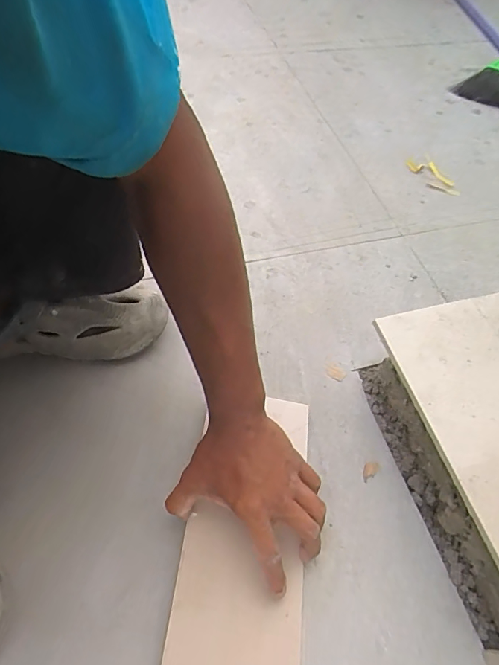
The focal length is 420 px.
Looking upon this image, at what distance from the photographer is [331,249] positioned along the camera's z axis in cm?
62.9

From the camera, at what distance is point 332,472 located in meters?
0.455

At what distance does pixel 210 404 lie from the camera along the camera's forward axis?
1.148ft

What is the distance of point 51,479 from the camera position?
419 mm

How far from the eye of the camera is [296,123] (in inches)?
31.72

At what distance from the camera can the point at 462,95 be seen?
951mm

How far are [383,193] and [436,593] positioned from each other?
1.933 ft

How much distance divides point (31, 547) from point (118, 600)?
9.4 cm

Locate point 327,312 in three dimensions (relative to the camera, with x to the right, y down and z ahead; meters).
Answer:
(0.106, -0.028, 0.568)

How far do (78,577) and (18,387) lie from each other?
21.3 centimetres

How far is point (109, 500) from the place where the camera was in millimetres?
418

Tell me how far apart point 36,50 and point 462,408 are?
412 mm

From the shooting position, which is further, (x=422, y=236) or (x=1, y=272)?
(x=422, y=236)

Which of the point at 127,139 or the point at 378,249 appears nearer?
the point at 127,139

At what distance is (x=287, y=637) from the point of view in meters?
0.361

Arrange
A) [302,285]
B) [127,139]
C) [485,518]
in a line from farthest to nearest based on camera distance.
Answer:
[302,285], [485,518], [127,139]

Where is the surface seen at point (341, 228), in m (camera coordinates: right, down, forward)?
(0.143, -0.162, 0.651)

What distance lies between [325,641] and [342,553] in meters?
0.074

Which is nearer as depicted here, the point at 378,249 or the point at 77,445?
the point at 77,445

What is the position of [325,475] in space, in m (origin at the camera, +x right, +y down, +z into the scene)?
(0.083, 0.155, 0.453)

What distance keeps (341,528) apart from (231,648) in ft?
0.480

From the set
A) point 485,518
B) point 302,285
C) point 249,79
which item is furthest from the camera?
point 249,79

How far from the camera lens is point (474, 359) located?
0.429m
